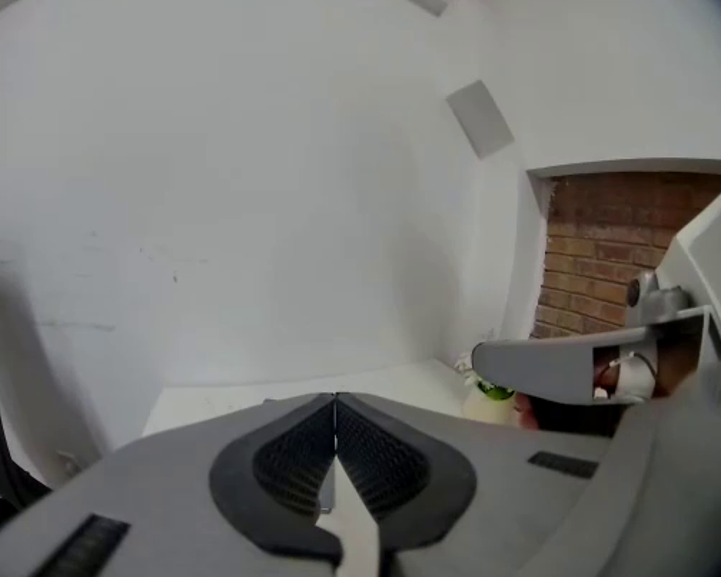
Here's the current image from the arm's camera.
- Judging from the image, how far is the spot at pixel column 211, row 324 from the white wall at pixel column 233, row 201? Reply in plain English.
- My estimate is 27.4 centimeters.
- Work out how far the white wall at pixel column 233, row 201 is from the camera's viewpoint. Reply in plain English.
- Roughly 38.5 centimeters.
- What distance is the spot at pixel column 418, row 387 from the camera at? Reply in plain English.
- Approximately 55.8 centimeters.
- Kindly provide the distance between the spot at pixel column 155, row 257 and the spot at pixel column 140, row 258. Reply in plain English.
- My estimate is 3.4 centimeters.
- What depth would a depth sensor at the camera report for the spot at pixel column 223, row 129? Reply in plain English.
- About 34.1 centimeters from the camera.
